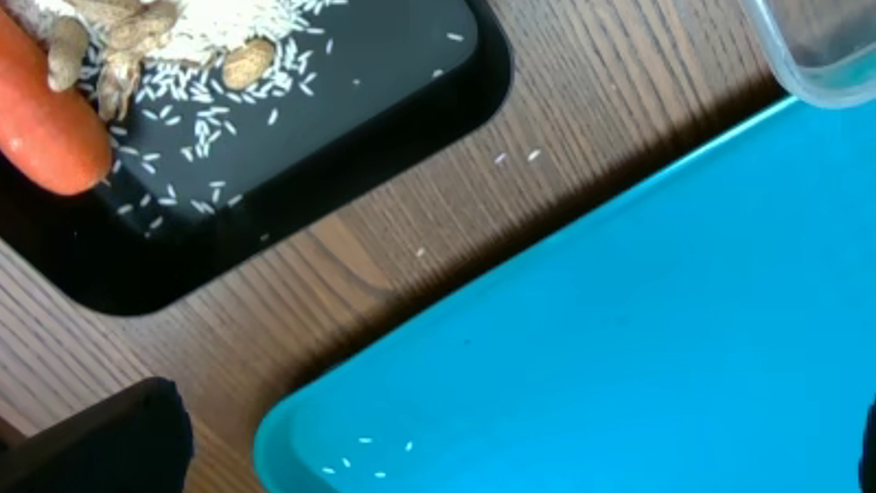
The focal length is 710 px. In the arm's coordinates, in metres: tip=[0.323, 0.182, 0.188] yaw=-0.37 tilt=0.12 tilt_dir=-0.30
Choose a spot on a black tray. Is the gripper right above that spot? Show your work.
Black tray: at (410, 86)
Going straight down, the gripper lands at: (466, 33)
Offset right in the image ≈ -0.022 m
Offset up in the image ≈ -0.020 m
Image right, in the arm's axes = (cos(yaw), sin(yaw)) = (cos(-0.37), sin(-0.37)) = (0.932, -0.362)
Image up, in the arm's axes = (-sin(yaw), cos(yaw)) = (0.362, 0.932)
Move = offset right × image right + offset up × image up = -0.022 × (0.932, -0.362) + (-0.020) × (0.362, 0.932) = (-0.028, -0.011) m
New position = tip + move = (0.323, 0.182) + (-0.028, -0.011) = (0.295, 0.171) m
Length of the move = √((-0.028)² + (-0.011)²) = 0.030 m
Lined up (within 0.02 m)? 0.030 ≥ 0.02, so no
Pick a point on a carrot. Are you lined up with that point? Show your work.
Carrot: at (47, 130)
Going straight down, the gripper lands at: (466, 33)
Offset right in the image ≈ -0.145 m
Offset up in the image ≈ -0.023 m
Image right, in the arm's axes = (cos(yaw), sin(yaw)) = (cos(-0.37), sin(-0.37)) = (0.932, -0.362)
Image up, in the arm's axes = (-sin(yaw), cos(yaw)) = (0.362, 0.932)
Move = offset right × image right + offset up × image up = -0.145 × (0.932, -0.362) + (-0.023) × (0.362, 0.932) = (-0.143, 0.031) m
New position = tip + move = (0.323, 0.182) + (-0.143, 0.031) = (0.180, 0.213) m
Length of the move = √((-0.143)² + 0.031²) = 0.146 m
Lined up (within 0.02 m)? 0.146 ≥ 0.02, so no
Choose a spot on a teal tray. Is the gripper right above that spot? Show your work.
Teal tray: at (609, 408)
Going straight down, the gripper lands at: (466, 33)
Offset right in the image ≈ 0.068 m
Offset up in the image ≈ -0.197 m
Image right, in the arm's axes = (cos(yaw), sin(yaw)) = (cos(-0.37), sin(-0.37)) = (0.932, -0.362)
Image up, in the arm's axes = (-sin(yaw), cos(yaw)) = (0.362, 0.932)
Move = offset right × image right + offset up × image up = 0.068 × (0.932, -0.362) + (-0.197) × (0.362, 0.932) = (-0.008, -0.208) m
New position = tip + move = (0.323, 0.182) + (-0.008, -0.208) = (0.315, -0.026) m
Length of the move = √((-0.008)² + (-0.208)²) = 0.208 m
Lined up (within 0.02 m)? 0.208 ≥ 0.02, so no
